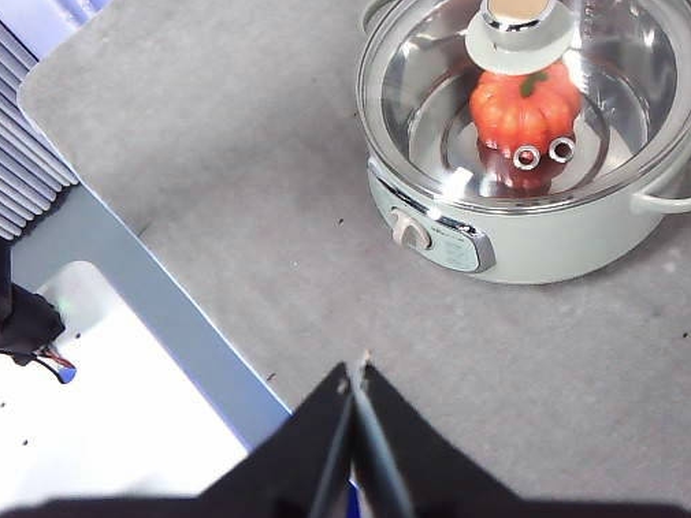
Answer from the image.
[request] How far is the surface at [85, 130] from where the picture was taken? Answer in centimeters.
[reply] 72.6
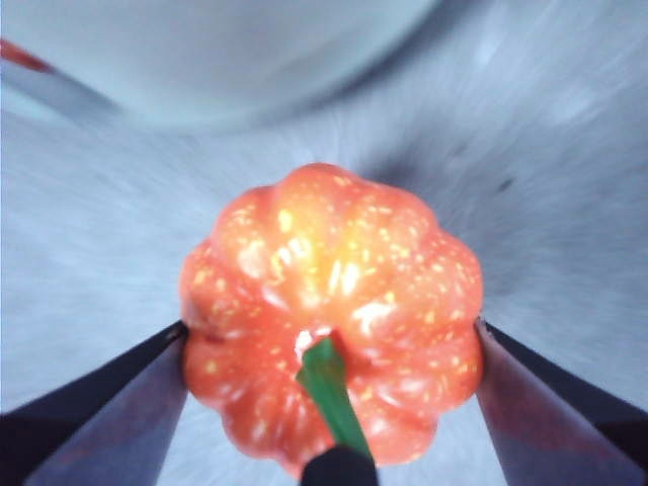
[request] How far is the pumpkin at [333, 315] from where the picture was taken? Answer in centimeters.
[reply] 10.1
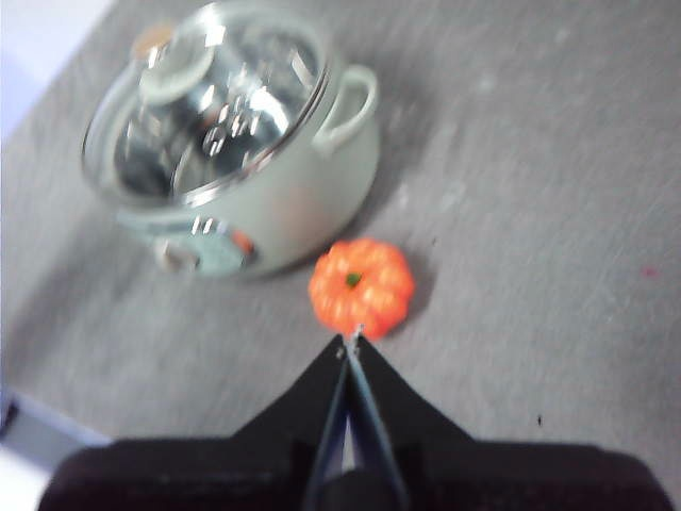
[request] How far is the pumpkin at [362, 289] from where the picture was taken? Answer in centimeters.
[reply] 36.0
